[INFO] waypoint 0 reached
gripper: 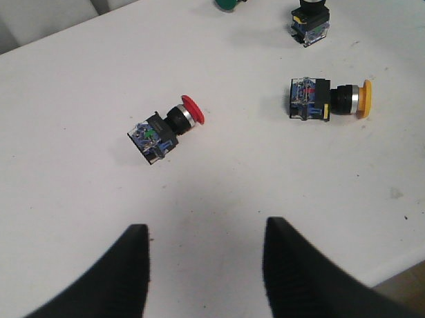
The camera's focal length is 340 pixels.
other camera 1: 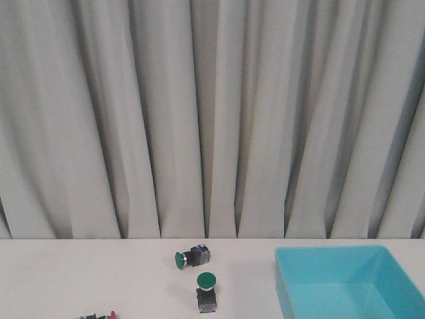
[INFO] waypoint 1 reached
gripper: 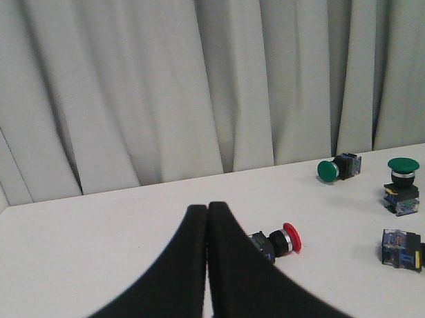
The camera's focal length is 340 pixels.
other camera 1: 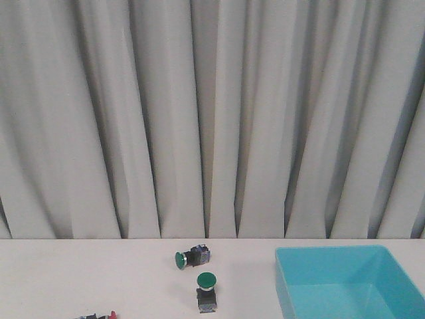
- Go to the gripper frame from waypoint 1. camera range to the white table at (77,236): 539 millimetres
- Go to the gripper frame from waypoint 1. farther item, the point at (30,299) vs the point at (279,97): the point at (279,97)
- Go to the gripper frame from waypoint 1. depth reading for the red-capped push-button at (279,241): 416 millimetres
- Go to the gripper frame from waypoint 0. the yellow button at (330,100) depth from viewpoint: 333 millimetres
